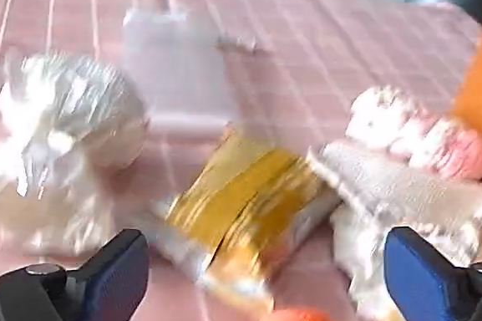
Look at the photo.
In the camera image, is it false that the yellow packet near (247, 212) isn't on the pink-and-white plush's left?
yes
After rotating the image 360 degrees, does the yellow packet near (247, 212) appear to the left of the pink-and-white plush?
yes
Sorting by position in the frame with the lowest in the image listed first, which of the pink-and-white plush or the yellow packet near (247, 212) comes first?
the yellow packet
If you spun the picture half a turn, which of the yellow packet near (247, 212) or the pink-and-white plush would sit higher in the frame?
the yellow packet
